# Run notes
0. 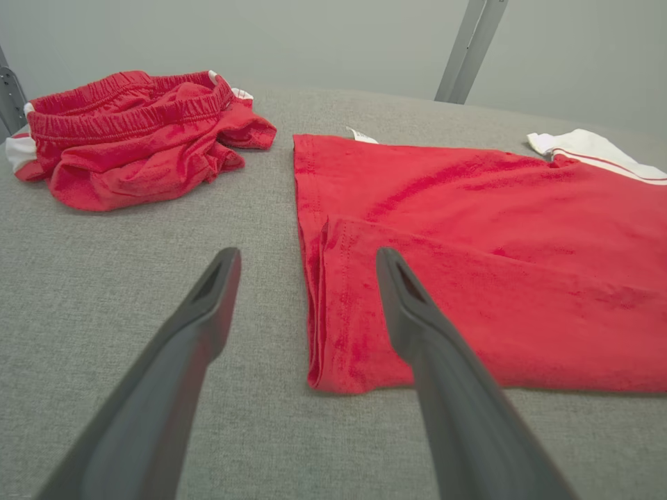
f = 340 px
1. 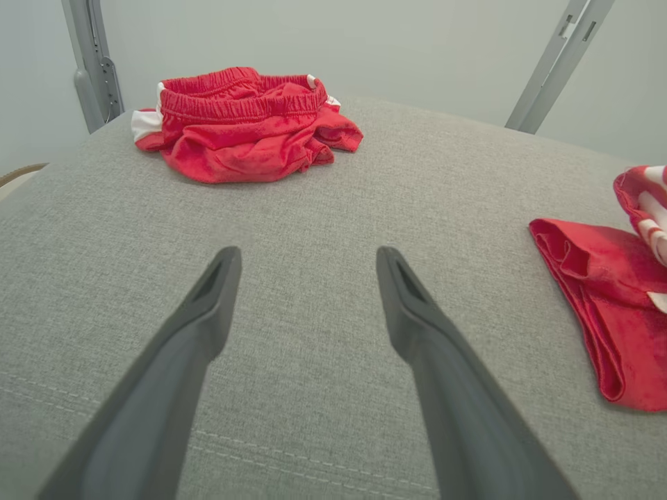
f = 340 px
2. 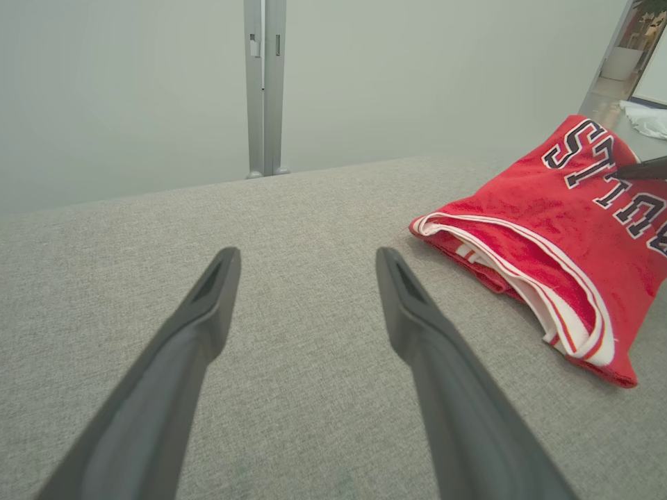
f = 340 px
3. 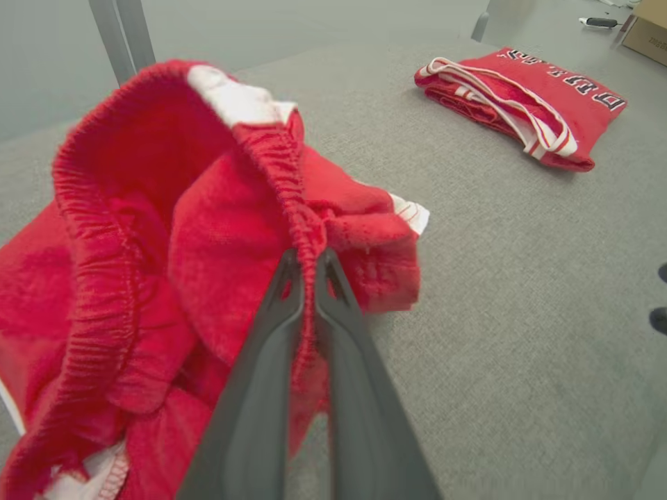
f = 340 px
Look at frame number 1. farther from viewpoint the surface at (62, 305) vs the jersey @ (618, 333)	the jersey @ (618, 333)
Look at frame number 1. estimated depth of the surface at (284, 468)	174 millimetres
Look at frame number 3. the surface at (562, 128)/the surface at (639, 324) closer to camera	the surface at (639, 324)
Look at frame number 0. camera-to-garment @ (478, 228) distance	274 millimetres
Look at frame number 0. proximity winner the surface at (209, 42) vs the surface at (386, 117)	the surface at (386, 117)
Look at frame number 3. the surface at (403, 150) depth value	301 millimetres
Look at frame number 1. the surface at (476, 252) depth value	270 millimetres
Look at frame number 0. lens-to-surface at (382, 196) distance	274 millimetres
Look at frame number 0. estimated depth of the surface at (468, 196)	298 millimetres
